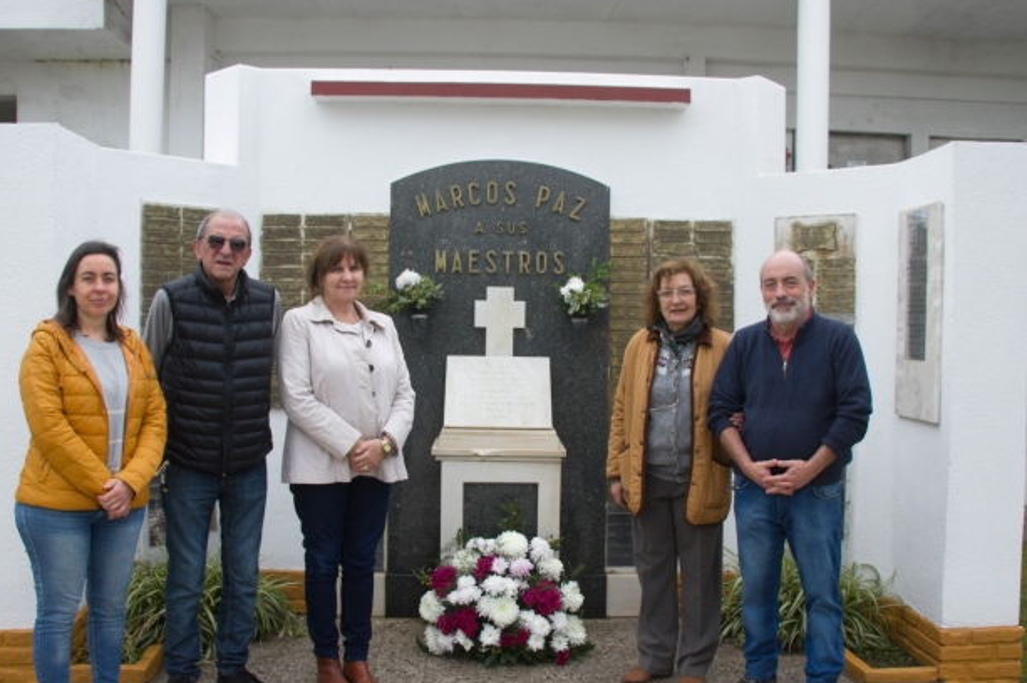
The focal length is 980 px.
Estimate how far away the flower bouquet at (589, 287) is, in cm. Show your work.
Opposite edges: (593, 259), (592, 314)
Physical size ≈ 25.3 cm
Apparent size = √((593 − 592)² + (314 − 259)²) = 55 px
Depth = focal length × physical size ÷ apparent size = 980 × 25.3 ÷ 55 = 450.8 cm
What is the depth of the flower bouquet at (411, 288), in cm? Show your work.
Opposite edges: (388, 293), (443, 293)
Physical size ≈ 25.4 cm
Apparent size = 443 − 388 = 55 px
Depth = focal length × physical size ÷ apparent size = 980 × 25.4 ÷ 55 = 452.6 cm
